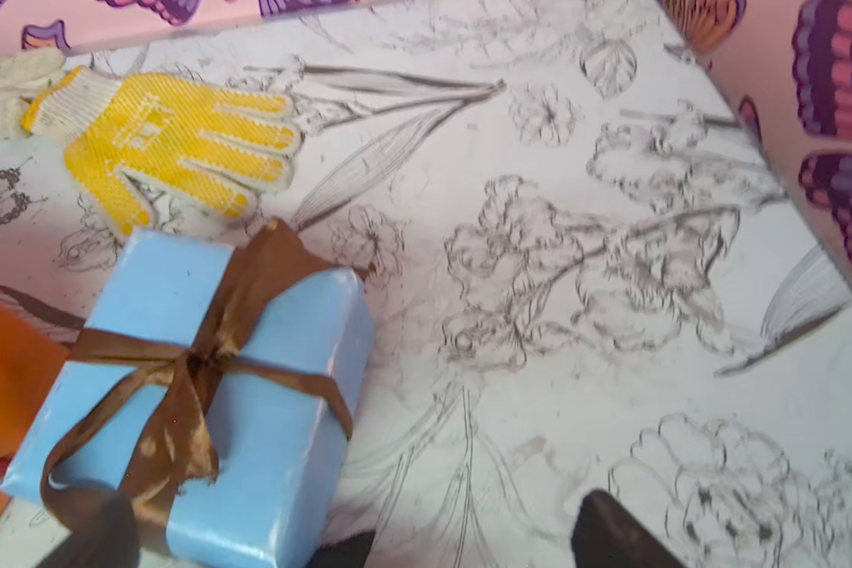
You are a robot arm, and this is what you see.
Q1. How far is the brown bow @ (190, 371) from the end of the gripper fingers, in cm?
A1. The brown bow @ (190, 371) is 15.1 cm away.

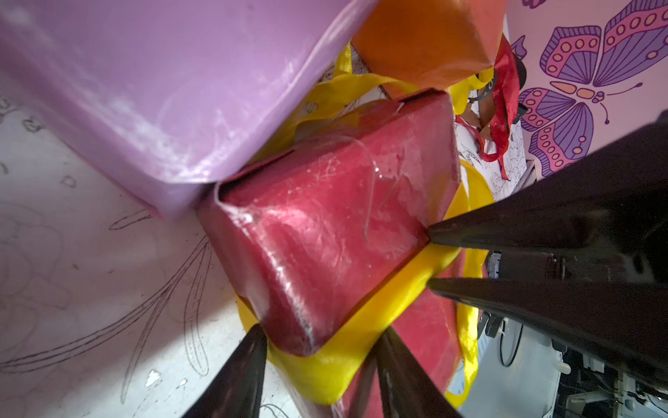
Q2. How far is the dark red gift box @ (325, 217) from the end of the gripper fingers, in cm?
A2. The dark red gift box @ (325, 217) is 5.0 cm away.

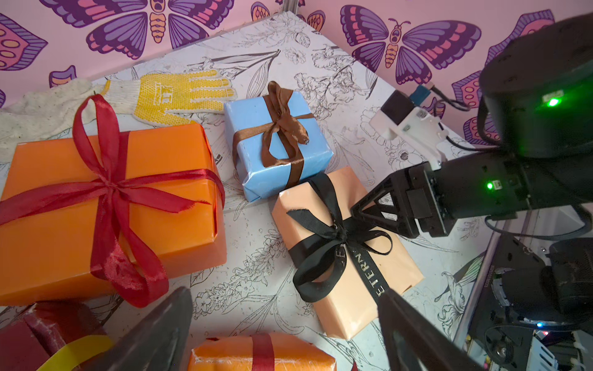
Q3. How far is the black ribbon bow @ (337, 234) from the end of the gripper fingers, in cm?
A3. The black ribbon bow @ (337, 234) is 17.9 cm away.

